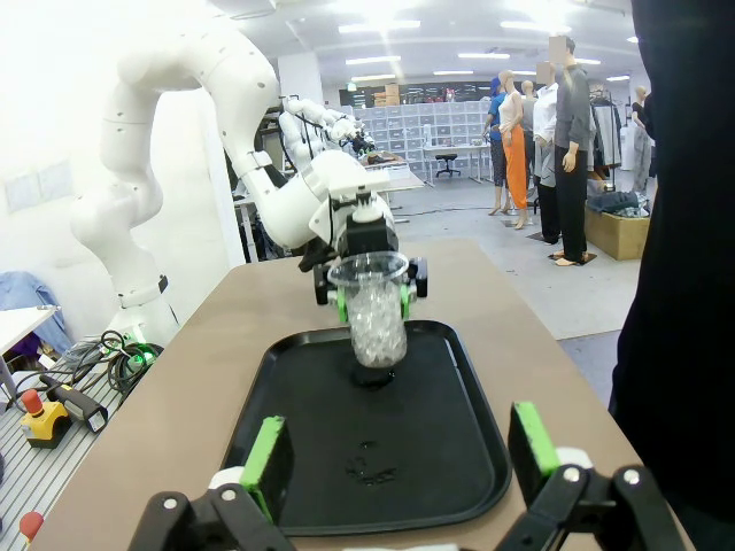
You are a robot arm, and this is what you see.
Which is nearer in depth, the spot at pixel 536,28 or the spot at pixel 54,302? -> Comparing how far the spot at pixel 536,28 and the spot at pixel 54,302 are from the camera, the nearer is the spot at pixel 54,302.
Distance of the spot at pixel 526,161 from camera < 600 cm? True or false? -> true
Which is closer to where the photo was taken from, the spot at pixel 343,362 or the spot at pixel 122,165? -> Of the spot at pixel 343,362 and the spot at pixel 122,165, the lower depth value goes to the spot at pixel 343,362.
Let me check the distance from the spot at pixel 91,199 to the spot at pixel 122,165. -> The direct distance between the spot at pixel 91,199 and the spot at pixel 122,165 works out to 9.7 cm.
Which of the spot at pixel 91,199 and the spot at pixel 110,509 is the camera farther from? -> Of the spot at pixel 91,199 and the spot at pixel 110,509, the camera is farther from the spot at pixel 91,199.
Estimate, in the real 3D scene, the distance from the spot at pixel 343,362 to the spot at pixel 110,509. -> The 3D distance between the spot at pixel 343,362 and the spot at pixel 110,509 comes to 32.1 cm.
